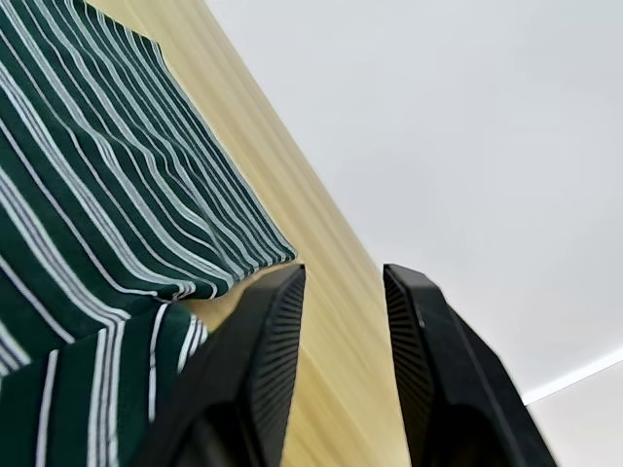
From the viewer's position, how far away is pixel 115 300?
0.135 metres

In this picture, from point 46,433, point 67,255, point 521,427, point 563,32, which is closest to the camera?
point 521,427

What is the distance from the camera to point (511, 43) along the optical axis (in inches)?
21.57

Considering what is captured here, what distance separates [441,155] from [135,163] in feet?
1.905

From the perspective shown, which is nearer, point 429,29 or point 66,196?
point 66,196

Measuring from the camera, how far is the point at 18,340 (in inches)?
4.09

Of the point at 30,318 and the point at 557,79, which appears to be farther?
the point at 557,79

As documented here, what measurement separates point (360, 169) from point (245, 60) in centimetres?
33.1

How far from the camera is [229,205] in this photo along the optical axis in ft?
0.984

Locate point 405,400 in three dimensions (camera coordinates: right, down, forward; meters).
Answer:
(0.022, 0.036, 0.071)

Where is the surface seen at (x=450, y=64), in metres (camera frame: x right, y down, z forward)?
(0.260, -0.356, 0.568)

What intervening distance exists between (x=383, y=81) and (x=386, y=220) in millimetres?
281

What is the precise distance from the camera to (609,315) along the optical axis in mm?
648

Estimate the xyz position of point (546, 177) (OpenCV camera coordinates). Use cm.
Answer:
(46.9, -14.6, 59.9)

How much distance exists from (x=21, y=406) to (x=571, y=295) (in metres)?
0.868

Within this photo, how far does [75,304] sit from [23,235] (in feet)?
0.115

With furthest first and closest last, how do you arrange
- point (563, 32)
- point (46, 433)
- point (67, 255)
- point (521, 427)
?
point (563, 32) → point (67, 255) → point (46, 433) → point (521, 427)

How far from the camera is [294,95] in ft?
2.052

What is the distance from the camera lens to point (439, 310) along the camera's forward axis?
6.8 cm

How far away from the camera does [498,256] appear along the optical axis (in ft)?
2.131

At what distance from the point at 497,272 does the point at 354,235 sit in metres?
0.327

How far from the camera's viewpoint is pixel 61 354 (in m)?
0.110

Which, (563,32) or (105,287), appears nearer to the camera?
(105,287)
